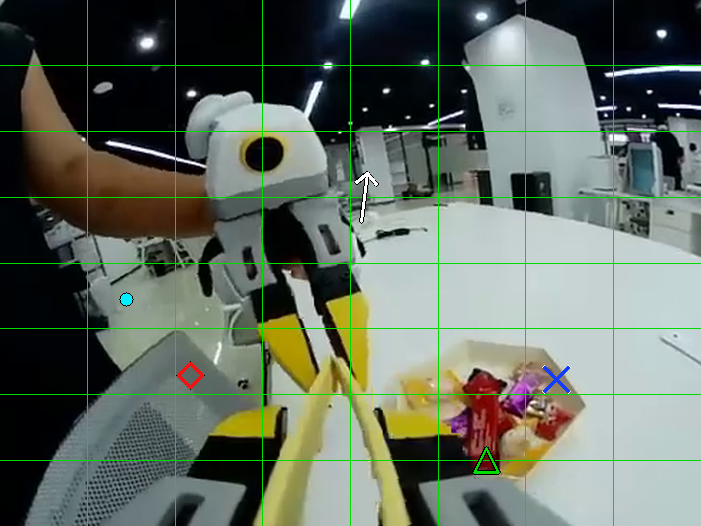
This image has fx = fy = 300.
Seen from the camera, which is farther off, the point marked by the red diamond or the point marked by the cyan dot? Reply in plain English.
The point marked by the cyan dot sits farther back.
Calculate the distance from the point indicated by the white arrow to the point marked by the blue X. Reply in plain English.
It comes to 5822 mm.
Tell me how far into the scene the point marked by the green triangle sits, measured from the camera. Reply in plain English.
Estimated at 207 mm.
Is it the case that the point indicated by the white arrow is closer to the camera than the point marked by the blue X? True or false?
False
